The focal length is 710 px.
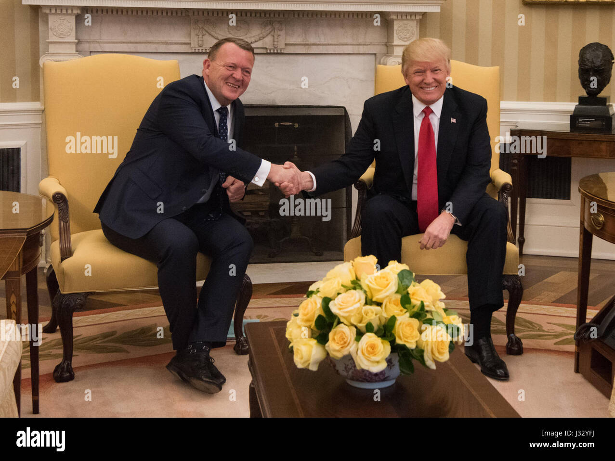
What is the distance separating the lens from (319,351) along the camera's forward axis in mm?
1521

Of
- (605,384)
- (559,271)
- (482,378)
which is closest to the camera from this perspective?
(482,378)

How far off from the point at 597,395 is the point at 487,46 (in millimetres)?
2606

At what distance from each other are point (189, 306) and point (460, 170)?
118 centimetres

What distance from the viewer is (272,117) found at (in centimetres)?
418

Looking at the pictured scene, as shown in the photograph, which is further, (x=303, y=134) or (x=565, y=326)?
(x=303, y=134)

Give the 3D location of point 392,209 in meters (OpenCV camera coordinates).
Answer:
(0.32, -0.08, 2.67)

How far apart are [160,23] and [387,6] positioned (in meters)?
1.33

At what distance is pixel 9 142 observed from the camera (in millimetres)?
3995

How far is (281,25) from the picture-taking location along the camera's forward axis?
165 inches

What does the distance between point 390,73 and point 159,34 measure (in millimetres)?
1618

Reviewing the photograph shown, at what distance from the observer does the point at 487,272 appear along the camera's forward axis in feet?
8.42

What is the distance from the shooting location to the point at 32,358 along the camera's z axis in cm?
227

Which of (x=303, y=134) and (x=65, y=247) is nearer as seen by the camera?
(x=65, y=247)

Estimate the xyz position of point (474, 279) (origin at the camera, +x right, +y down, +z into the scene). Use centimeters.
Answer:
(61, 18, 258)

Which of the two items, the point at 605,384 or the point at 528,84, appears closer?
the point at 605,384

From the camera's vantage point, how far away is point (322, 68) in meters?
4.31

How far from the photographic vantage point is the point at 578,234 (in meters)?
4.46

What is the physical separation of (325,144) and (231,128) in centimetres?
156

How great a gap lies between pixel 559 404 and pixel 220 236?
1296 mm

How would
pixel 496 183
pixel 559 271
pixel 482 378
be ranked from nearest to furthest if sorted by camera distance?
pixel 482 378 → pixel 496 183 → pixel 559 271

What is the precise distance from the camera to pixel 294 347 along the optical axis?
5.04 ft

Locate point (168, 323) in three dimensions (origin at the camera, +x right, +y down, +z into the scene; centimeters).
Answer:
(-63, 42, 318)
